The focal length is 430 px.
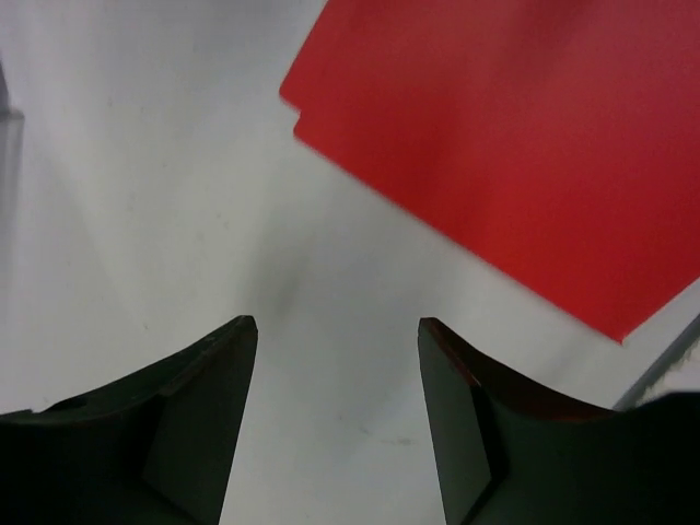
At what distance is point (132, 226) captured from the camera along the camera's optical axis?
0.262 m

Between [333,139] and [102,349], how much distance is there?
0.230 meters

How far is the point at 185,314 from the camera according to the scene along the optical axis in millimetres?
289

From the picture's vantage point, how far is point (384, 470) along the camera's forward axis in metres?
0.345

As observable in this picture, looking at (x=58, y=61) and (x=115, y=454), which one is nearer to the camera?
(x=115, y=454)

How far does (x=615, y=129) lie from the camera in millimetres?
210

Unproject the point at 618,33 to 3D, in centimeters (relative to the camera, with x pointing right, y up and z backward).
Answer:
(12.2, 10.7, -19.3)

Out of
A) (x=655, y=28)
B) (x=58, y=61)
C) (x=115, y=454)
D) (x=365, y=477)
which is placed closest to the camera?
(x=115, y=454)

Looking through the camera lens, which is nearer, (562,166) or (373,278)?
(562,166)

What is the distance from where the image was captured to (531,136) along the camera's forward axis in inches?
8.49

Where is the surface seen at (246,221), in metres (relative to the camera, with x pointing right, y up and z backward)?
(-0.063, 0.028, -0.254)

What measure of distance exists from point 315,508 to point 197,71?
1.159ft

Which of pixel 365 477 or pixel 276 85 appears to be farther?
pixel 365 477

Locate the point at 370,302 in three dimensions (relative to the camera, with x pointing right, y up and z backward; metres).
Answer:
(0.011, -0.022, -0.273)

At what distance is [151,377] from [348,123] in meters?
0.173

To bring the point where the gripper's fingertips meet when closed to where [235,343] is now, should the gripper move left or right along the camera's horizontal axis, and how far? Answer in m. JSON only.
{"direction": "left", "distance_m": 0.028}

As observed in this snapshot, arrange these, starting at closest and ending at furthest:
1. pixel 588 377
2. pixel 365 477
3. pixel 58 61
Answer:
1. pixel 58 61
2. pixel 588 377
3. pixel 365 477

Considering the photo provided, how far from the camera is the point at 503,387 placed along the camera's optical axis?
3.12 inches

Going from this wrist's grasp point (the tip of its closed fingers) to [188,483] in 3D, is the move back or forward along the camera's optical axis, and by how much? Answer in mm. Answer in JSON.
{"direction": "back", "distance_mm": 59}

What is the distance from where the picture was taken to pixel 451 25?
199mm

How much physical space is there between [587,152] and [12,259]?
356mm

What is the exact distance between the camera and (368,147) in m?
0.228

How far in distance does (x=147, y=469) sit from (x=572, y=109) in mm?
227

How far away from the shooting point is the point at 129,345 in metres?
0.306

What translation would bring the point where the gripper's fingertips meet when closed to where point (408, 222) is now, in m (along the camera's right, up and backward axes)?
(0.038, 0.043, -0.097)

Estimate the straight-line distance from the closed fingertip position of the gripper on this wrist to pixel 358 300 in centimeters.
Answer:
12.4

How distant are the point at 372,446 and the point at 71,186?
0.275m
